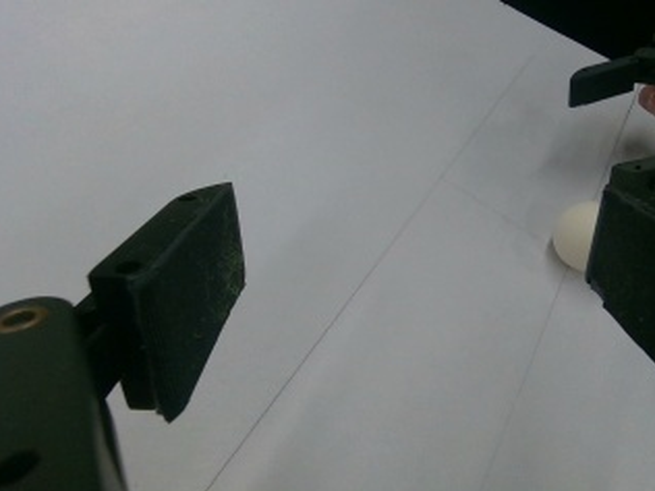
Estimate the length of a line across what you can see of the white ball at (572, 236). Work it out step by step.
Actual size ~ 3.4 cm
Endpoints: (566, 263), (581, 203)
Apparent size = sqrt((581 - 566)**2 + (263 - 203)**2) = 62 px
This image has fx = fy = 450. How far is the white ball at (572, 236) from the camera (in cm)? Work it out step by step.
Depth = focal length * actual size / apparent size = 450 * 3.4 / 62 = 24.7 cm
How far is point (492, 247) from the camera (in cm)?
26.0
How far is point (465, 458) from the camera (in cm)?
19.1
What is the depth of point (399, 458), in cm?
18.4
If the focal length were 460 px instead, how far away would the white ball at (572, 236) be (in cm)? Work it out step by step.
Depth = focal length * actual size / apparent size = 460 * 3.4 / 62 = 25.2 cm
